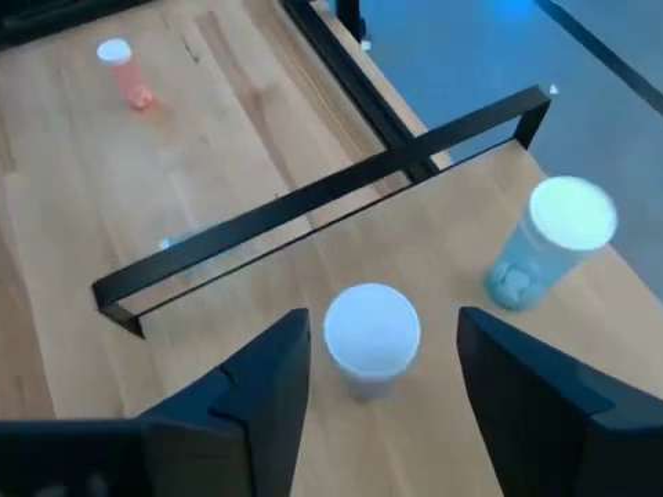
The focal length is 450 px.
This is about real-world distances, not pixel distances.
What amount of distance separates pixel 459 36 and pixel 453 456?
5.927 feet

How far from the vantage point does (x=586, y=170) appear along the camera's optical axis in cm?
136.7

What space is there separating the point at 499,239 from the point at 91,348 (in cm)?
30.0

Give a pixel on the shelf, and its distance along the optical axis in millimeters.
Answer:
(437,221), 205 millimeters

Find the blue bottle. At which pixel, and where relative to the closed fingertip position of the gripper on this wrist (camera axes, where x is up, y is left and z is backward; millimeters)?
(544,254), offset (17, -52, -29)

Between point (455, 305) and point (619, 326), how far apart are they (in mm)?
68

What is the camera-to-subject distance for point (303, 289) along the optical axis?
193 millimetres

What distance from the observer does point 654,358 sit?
0.175 metres

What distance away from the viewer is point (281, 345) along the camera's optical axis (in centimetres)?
8.4

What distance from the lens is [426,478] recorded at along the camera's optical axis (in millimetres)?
162

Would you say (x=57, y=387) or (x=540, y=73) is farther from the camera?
(x=540, y=73)

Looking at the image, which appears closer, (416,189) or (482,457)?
(482,457)

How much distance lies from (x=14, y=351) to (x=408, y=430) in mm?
316

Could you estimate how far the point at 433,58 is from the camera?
163.0cm

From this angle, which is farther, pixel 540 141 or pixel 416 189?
pixel 540 141

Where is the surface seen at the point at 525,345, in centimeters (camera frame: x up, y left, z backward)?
(-1.8, -3.6, -8.1)

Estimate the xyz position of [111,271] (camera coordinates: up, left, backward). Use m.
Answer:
(-0.018, 0.177, -0.366)

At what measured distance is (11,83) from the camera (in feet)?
1.536

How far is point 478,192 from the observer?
0.209m
